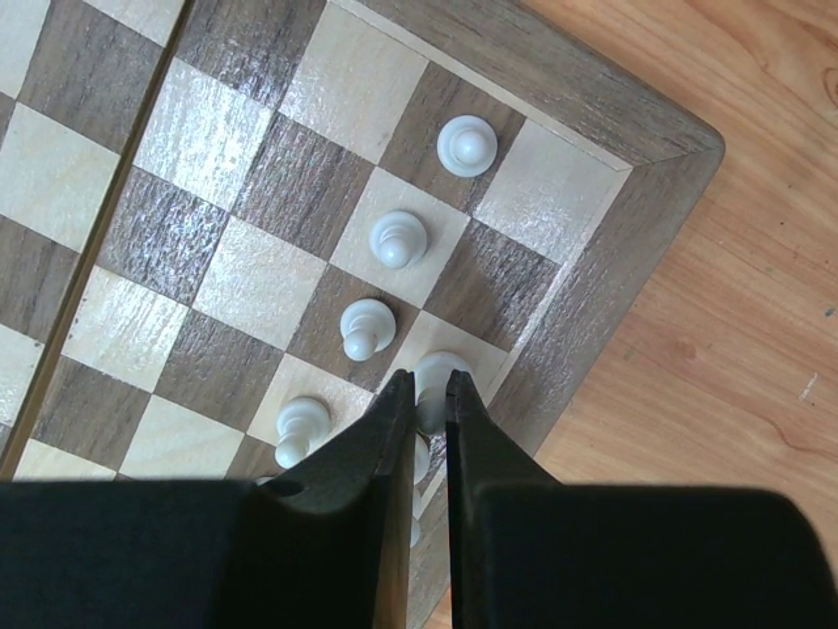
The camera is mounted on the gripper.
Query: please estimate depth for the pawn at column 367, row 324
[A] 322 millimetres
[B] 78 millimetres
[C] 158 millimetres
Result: [C]
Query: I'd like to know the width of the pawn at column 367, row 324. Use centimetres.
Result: 1.5 centimetres
